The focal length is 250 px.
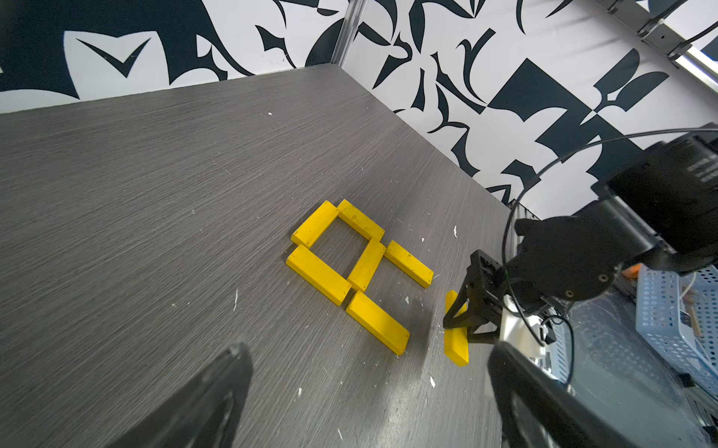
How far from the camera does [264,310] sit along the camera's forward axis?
28.9 centimetres

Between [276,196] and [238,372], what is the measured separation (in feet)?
1.080

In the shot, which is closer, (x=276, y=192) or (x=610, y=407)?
(x=276, y=192)

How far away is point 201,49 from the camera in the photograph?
1.452ft

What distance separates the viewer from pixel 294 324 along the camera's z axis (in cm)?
29.5

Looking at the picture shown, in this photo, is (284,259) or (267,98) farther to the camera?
(267,98)

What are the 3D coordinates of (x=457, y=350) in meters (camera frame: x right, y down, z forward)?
(0.113, 0.153, 0.305)

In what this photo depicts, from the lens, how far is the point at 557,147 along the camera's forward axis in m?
0.700

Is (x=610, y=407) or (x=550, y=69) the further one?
(x=550, y=69)

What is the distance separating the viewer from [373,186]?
0.519m

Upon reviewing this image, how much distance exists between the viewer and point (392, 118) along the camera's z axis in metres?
0.761

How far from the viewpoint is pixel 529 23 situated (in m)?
0.604

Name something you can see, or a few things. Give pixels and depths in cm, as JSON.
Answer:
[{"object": "table", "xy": [155, 194], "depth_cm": 30.9}, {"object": "laid bars", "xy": [316, 279], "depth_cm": 32.6}]

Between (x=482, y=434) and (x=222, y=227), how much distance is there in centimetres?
41.7

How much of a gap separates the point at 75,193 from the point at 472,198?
0.739 metres

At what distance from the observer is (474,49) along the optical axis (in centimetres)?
67.7

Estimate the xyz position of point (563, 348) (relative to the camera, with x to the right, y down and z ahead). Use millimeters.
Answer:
(390, 244, 491)

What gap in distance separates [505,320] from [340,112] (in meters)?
0.559
